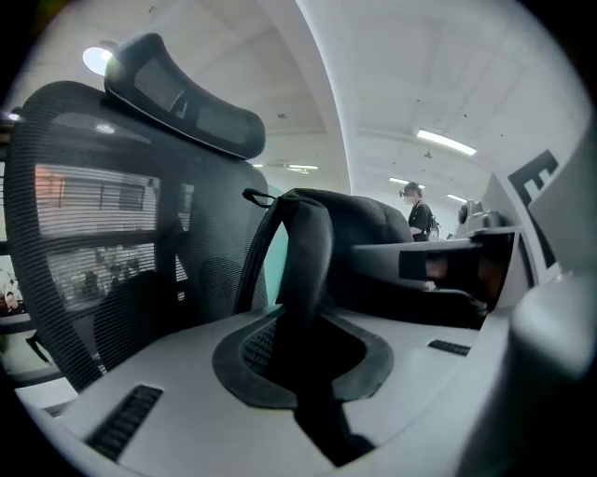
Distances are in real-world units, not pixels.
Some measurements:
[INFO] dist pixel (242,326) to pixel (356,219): 124 millimeters
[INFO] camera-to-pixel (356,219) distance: 126 millimeters
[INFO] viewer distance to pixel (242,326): 68 millimeters
